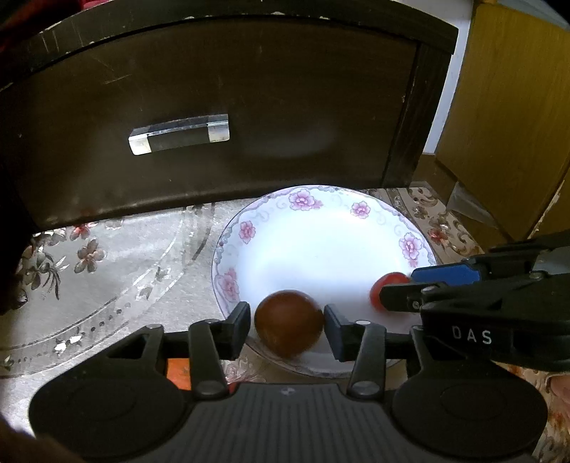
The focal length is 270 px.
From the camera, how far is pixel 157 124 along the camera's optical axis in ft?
0.647

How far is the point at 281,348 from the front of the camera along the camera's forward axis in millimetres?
138

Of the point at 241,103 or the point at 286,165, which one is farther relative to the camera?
the point at 286,165

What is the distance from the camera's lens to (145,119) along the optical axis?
7.55 inches

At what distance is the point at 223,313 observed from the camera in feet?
0.538

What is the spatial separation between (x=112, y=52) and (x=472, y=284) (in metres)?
0.290

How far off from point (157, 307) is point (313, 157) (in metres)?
0.210

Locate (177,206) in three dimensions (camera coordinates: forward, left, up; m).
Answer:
(0.274, 0.120, 0.045)

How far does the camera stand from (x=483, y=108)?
517 mm

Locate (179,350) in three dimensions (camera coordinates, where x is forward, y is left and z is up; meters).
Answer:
(0.091, 0.042, -0.040)

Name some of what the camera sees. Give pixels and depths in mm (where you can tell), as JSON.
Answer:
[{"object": "clear handle", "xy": [177, 134]}, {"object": "white plate", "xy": [320, 228], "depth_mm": 254}, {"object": "dark brown round fruit", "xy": [288, 322], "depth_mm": 138}, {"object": "yellow cabinet", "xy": [507, 106]}]

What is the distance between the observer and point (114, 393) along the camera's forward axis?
1.95 inches

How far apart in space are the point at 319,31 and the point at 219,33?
0.082 m

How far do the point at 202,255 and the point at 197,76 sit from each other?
0.527ft

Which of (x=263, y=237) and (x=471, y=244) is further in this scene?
(x=471, y=244)

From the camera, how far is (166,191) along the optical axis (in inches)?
10.05

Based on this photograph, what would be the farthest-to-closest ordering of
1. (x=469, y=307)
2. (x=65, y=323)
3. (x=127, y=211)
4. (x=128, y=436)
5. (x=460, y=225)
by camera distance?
1. (x=460, y=225)
2. (x=127, y=211)
3. (x=65, y=323)
4. (x=469, y=307)
5. (x=128, y=436)

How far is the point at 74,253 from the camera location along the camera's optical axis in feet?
0.730
